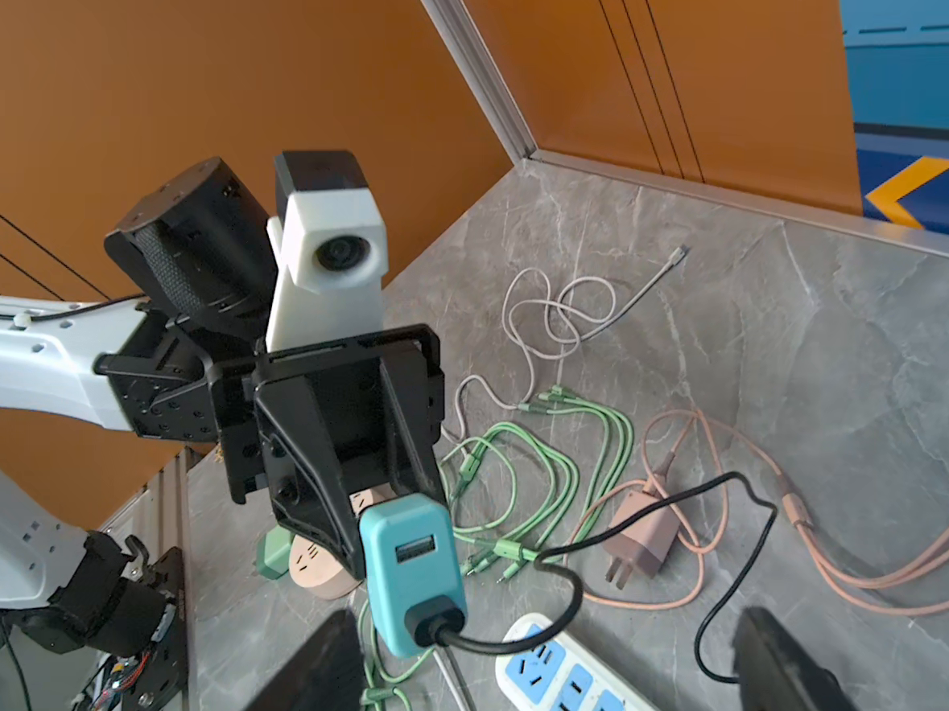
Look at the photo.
### How far to the side of the end effector does the teal adapter seen at x=406, y=527 lie?
4.5 cm to the left

### What's the remaining forward stroke to the teal adapter seen at x=406, y=527?
6.3 cm

